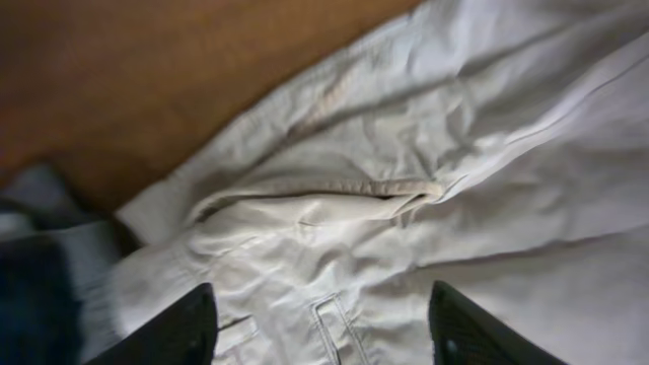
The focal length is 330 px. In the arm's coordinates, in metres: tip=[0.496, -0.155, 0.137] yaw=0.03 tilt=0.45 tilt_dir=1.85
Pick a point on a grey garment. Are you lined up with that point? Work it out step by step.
Grey garment: at (42, 212)
Going straight down, the gripper lands at: (345, 231)
Error right in the image ≈ -0.222 m
Error up in the image ≈ 0.007 m
Image right, in the arm's axes = (cos(yaw), sin(yaw)) = (cos(0.03), sin(0.03)) = (1.000, 0.030)
Image up, in the arm's axes = (-sin(yaw), cos(yaw)) = (-0.030, 1.000)
Move = error right · image right + error up · image up = -0.222 · (1.000, 0.030) + 0.007 · (-0.030, 1.000) = (-0.222, 0.000) m
New position = tip + move = (0.496, -0.155) + (-0.222, 0.000) = (0.274, -0.155) m
Length of the move = √((-0.222)² + 0.000²) = 0.222 m
Lined up (within 0.02 m)? 0.222 ≥ 0.02, so no
